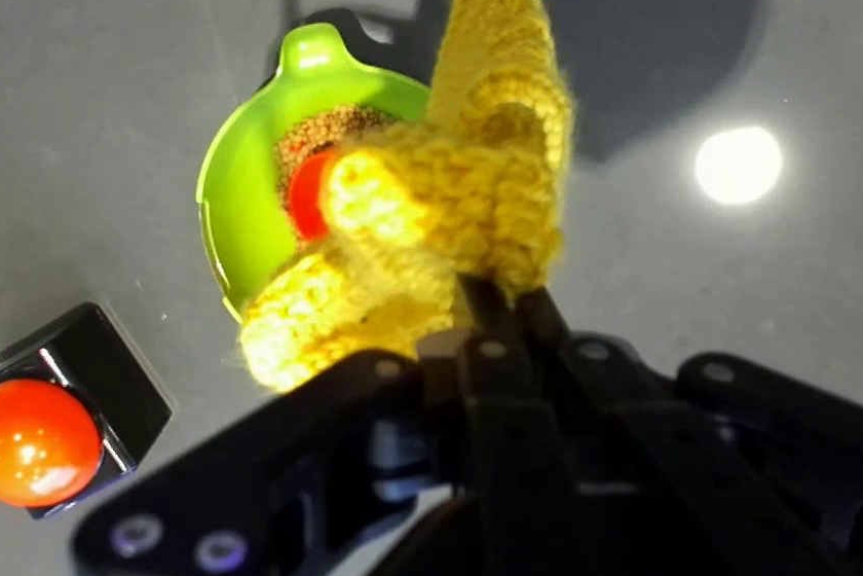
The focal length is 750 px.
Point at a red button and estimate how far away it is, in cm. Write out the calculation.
Position in the image: (31, 430)
Edge pixels: (33, 380), (33, 506)
Span in the image = 506 - 380 = 126 px
True span ≈ 8.5 cm
Depth = focal length × true span / span in the image = 750 × 8.5 / 126 = 50.6 cm
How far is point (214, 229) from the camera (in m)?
0.465
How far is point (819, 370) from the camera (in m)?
0.540
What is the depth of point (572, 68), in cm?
49.9
